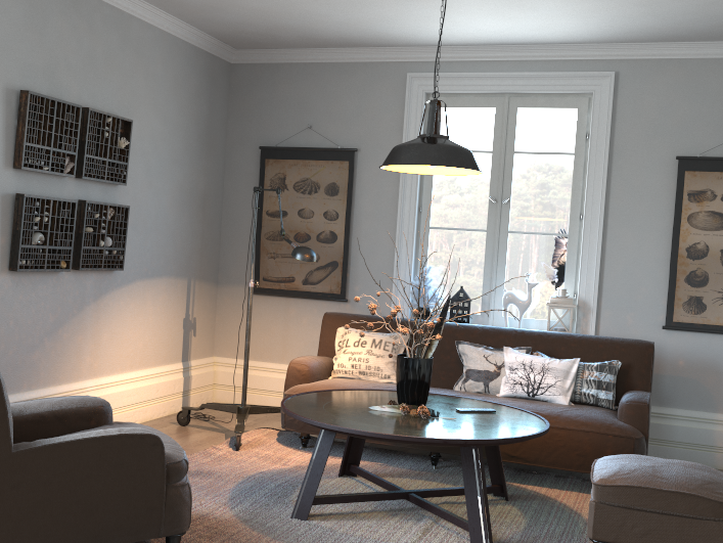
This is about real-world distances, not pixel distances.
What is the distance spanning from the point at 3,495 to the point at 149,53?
368 centimetres

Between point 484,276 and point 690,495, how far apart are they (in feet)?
10.1

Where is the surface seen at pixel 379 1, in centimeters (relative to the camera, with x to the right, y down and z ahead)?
(11, -160, 542)

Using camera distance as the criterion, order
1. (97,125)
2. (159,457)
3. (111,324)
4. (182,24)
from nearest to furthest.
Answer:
(159,457) → (97,125) → (111,324) → (182,24)

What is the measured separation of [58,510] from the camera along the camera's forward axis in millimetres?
3078

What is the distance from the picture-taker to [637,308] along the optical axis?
6.13 m

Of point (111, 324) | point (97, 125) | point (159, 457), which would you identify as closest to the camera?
point (159, 457)

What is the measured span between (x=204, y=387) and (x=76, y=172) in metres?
2.26

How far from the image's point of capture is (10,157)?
4.72 meters

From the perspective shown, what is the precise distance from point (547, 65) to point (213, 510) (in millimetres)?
3862

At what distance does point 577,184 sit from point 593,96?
1.96 feet

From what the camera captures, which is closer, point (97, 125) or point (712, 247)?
point (97, 125)

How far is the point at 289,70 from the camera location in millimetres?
6909

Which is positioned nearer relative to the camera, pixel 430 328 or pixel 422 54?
pixel 430 328

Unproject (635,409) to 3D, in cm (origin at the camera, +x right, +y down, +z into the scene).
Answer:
(150, 76, 502)

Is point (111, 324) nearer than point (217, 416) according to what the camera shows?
Yes

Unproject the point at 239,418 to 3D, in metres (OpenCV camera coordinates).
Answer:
(-0.76, 0.93, 5.65)

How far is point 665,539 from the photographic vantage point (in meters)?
3.59

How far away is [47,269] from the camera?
4984mm

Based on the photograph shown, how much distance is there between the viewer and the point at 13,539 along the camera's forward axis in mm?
3006

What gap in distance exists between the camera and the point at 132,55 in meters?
5.75

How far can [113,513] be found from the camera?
318 cm

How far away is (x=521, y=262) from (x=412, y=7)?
1949mm
